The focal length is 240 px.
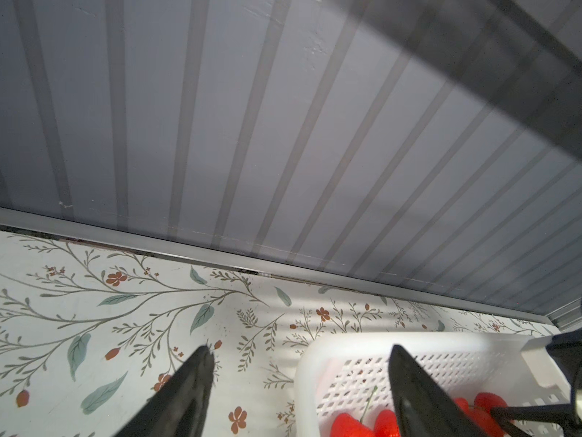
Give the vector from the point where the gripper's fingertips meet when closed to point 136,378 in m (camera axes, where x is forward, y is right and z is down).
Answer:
(0.112, -0.130, 0.074)

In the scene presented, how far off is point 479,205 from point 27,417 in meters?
0.495

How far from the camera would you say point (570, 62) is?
0.225 m

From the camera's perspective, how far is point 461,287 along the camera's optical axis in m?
0.471

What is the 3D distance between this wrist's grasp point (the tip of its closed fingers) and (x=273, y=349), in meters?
0.189

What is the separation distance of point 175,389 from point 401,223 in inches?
13.25

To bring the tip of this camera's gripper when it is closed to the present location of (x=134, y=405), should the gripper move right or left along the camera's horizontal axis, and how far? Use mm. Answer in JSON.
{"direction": "left", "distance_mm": 126}

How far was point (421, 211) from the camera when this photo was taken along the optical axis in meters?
0.333

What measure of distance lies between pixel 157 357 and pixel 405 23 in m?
0.342

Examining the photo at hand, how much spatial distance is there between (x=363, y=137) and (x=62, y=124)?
0.290 metres

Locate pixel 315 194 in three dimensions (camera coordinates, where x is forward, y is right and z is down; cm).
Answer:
(30.3, 3.1, -2.8)

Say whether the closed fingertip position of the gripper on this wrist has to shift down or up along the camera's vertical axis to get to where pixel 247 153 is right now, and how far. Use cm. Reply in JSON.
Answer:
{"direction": "up", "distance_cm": 11.5}

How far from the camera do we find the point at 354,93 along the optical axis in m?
0.231

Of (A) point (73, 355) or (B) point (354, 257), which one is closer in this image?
(A) point (73, 355)

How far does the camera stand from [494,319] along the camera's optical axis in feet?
1.506

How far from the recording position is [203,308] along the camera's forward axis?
0.876ft

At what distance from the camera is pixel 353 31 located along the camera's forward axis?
0.200 meters

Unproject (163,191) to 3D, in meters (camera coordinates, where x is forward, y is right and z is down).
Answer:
(0.285, -0.145, -0.029)

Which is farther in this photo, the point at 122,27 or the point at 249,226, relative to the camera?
the point at 249,226

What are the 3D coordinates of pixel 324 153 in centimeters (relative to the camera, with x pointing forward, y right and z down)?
(26.9, 3.7, -6.6)

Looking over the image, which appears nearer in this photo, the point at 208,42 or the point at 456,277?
the point at 208,42

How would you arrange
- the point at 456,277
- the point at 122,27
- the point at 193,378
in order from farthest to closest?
the point at 456,277 → the point at 122,27 → the point at 193,378

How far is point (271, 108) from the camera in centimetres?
23.5

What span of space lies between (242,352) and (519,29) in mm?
378

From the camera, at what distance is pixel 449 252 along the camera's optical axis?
0.396 meters

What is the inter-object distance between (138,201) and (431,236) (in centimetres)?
40.2

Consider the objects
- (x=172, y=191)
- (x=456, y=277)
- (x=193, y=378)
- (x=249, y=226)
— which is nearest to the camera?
(x=193, y=378)
